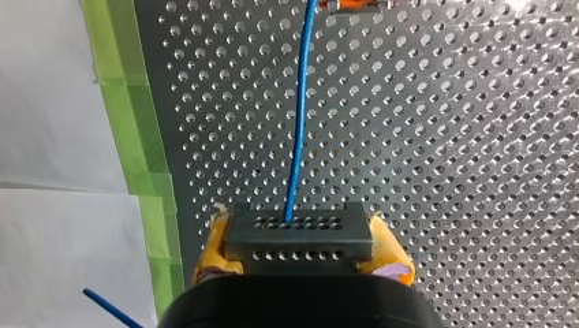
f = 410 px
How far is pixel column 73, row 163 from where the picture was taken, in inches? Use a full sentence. The range from the camera to pixel column 73, row 163 is 17.4 inches.
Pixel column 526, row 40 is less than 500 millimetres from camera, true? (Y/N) Y
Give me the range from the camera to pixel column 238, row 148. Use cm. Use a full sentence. Measured from the camera, pixel column 238, row 148 is 41.2 centimetres away.
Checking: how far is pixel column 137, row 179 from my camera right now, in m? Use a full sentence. From where the picture was taken, pixel column 137, row 179 is about 0.441 metres away.
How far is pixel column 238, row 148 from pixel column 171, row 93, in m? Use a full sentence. The distance from pixel column 238, row 148 to pixel column 171, row 93 is 0.082 metres.
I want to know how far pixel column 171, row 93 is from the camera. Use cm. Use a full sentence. In this image, the depth of pixel column 171, row 93 is roughly 39.7 centimetres.
